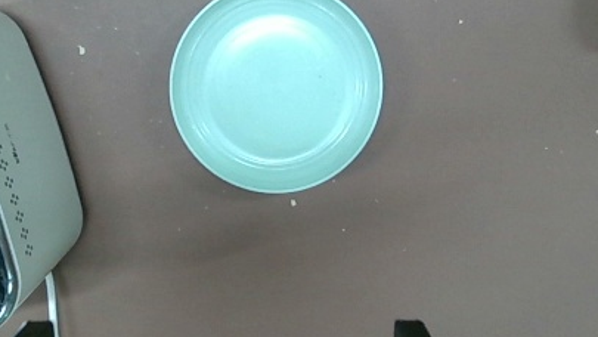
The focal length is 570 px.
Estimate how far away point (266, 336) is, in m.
0.591
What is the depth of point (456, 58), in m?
0.558
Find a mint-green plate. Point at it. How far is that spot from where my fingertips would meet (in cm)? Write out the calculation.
Where the fingertips would meet: at (227, 332), depth ≈ 16.4 cm
Mint-green plate: at (276, 76), depth ≈ 54.9 cm
Forward = object depth - fingertip depth = 54.9 - 16.4 = 38.5 cm
Right of the fingertips ≈ 2.3 cm
Down from the fingertips ≈ -10.0 cm
Distance = sqrt(forward^2 + right^2 + down^2) = sqrt(38.5^2 + 2.3^2 + (-10.0)^2) = 39.8 cm
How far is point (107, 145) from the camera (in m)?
0.562
